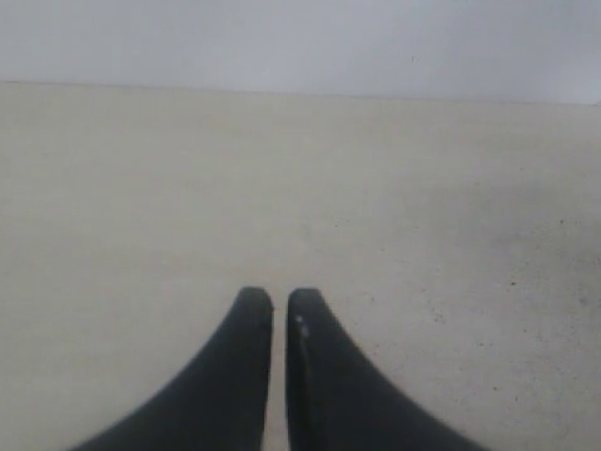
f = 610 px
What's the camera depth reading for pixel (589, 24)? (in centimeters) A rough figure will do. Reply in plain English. About 64 cm from the camera.
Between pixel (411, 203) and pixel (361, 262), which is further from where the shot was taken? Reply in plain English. It would be pixel (411, 203).
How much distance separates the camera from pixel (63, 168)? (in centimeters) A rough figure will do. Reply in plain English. Looks like 52 cm.
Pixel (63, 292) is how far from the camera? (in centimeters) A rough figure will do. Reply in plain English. 40 cm.
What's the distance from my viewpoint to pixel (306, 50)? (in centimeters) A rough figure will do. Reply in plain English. I'd say 63 cm.
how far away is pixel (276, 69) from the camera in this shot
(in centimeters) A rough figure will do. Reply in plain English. 64 cm or so.
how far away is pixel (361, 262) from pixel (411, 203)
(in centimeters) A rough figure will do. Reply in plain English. They're about 9 cm apart.
